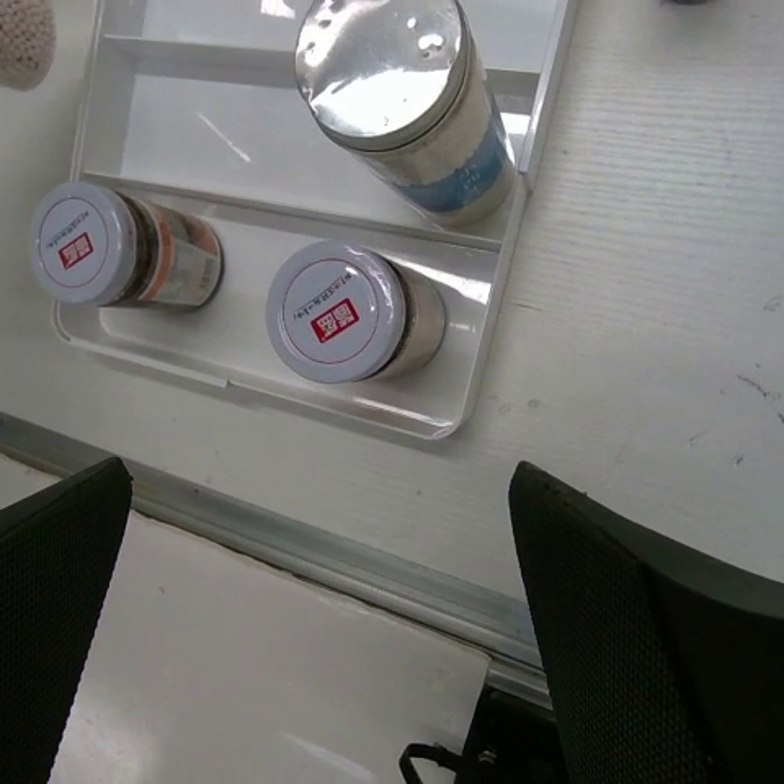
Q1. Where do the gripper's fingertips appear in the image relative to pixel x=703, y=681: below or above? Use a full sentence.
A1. The gripper's fingertips appear above pixel x=703, y=681 in the image.

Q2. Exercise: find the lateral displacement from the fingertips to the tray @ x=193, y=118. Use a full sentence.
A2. To be in line with the tray @ x=193, y=118, the fingertips should slide 9.1 cm to the left.

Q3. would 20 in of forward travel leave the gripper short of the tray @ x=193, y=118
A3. No

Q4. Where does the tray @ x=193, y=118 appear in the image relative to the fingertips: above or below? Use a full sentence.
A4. In the image, the tray @ x=193, y=118 is above the fingertips.

